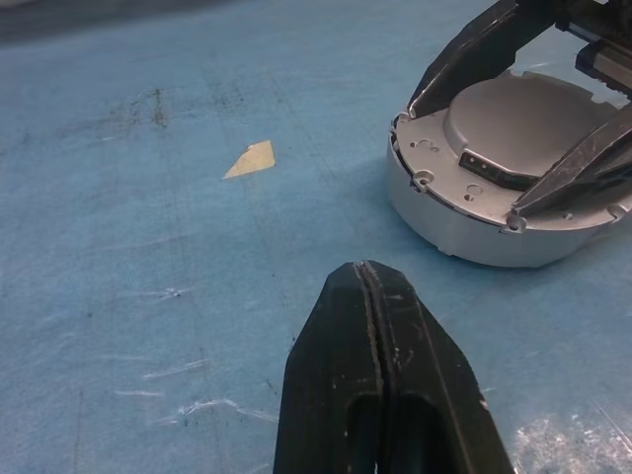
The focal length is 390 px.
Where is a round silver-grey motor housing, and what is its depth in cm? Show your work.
Location: (464, 160)
Endpoints: (489, 80), (523, 266)
Apparent size = √((523 - 489)² + (266 - 80)²) = 189 px
True size ≈ 7.8 cm
Depth = focal length · true size / apparent size = 390 · 7.8 / 189 = 16.1 cm
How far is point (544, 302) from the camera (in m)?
0.145
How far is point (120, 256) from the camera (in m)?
0.180
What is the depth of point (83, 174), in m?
0.226
